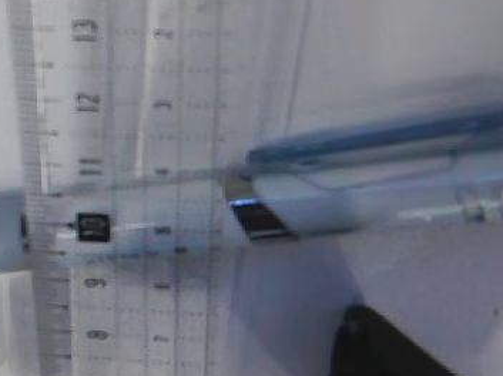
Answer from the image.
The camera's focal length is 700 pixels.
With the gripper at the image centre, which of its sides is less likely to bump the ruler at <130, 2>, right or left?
Right.
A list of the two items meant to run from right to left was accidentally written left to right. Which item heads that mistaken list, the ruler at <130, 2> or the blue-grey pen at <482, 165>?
The ruler.
